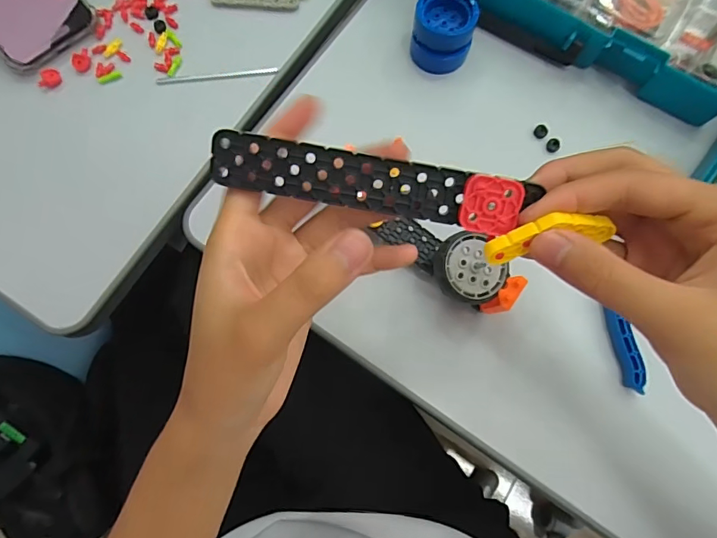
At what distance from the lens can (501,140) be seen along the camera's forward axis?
1.271ft

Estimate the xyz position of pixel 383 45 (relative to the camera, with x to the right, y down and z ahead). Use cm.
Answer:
(2.1, -19.2, 40.5)

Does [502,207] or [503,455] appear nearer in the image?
[502,207]

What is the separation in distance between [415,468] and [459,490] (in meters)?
0.053

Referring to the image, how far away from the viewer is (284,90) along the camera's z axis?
0.389 m

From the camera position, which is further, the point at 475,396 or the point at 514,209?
the point at 475,396

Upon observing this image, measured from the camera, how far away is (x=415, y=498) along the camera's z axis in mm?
466

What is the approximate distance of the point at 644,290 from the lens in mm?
182

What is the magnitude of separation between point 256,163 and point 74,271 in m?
0.284

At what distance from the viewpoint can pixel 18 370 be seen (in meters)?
0.581

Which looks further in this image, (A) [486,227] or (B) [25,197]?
(B) [25,197]

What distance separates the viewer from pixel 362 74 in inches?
15.75

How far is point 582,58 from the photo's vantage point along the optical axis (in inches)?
15.21

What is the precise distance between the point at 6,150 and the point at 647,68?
52.3 cm

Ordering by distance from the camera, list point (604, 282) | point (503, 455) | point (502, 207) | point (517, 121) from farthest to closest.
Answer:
point (517, 121) → point (503, 455) → point (502, 207) → point (604, 282)

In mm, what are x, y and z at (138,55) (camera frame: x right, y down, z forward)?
(-185, -179, 398)

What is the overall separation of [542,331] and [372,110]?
221 mm

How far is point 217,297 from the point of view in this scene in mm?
205

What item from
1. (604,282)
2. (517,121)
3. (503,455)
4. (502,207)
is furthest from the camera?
(517,121)

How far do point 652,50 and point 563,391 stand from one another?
267 mm

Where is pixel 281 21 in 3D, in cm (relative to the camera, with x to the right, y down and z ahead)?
(-6.6, -21.2, 40.6)

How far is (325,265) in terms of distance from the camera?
18.1cm

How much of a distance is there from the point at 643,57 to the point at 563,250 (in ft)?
0.871
